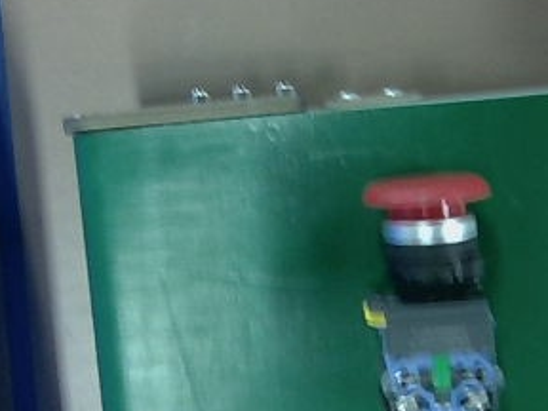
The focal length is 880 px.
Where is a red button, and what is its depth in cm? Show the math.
Location: (436, 196)
Endpoints: (364, 201), (489, 192)
Size in pixels = sqrt((489 - 364)**2 + (201 - 192)**2) = 125 px
True size ~ 4.2 cm
Depth = focal length * true size / size in pixels = 880 * 4.2 / 125 = 29.6 cm
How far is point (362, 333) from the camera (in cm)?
30.0
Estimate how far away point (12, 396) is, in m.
0.37
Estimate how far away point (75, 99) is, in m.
0.36
